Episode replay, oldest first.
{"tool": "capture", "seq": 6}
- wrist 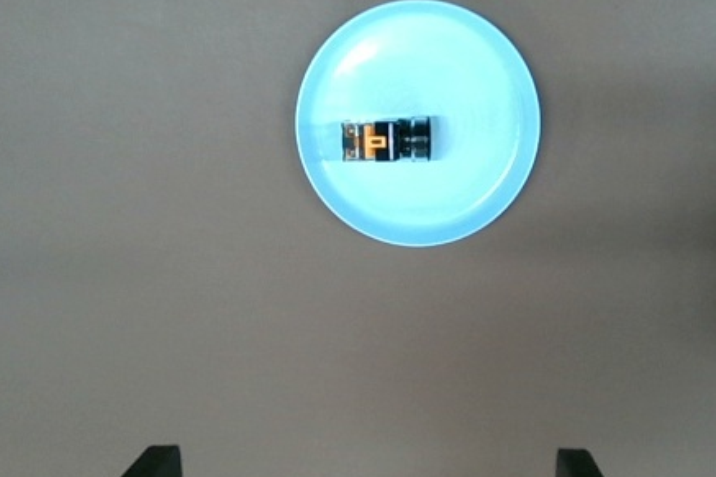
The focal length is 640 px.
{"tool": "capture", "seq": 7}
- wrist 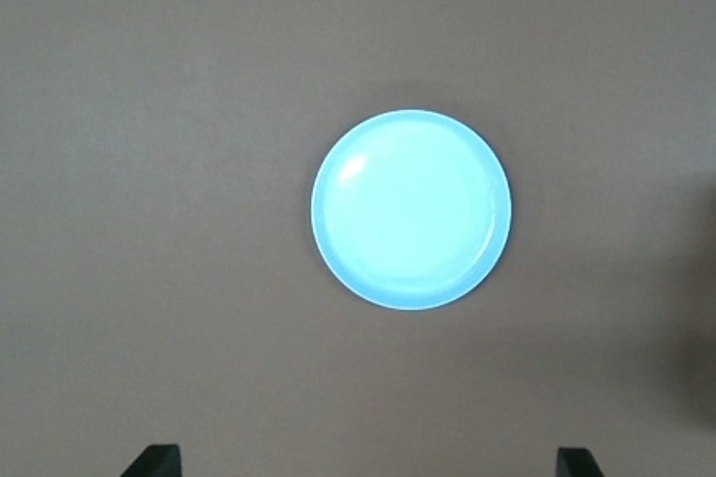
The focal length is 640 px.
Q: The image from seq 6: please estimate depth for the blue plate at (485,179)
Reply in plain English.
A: It's roughly 19.8 in from the lens.
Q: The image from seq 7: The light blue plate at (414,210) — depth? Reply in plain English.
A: 23.8 in, roughly.
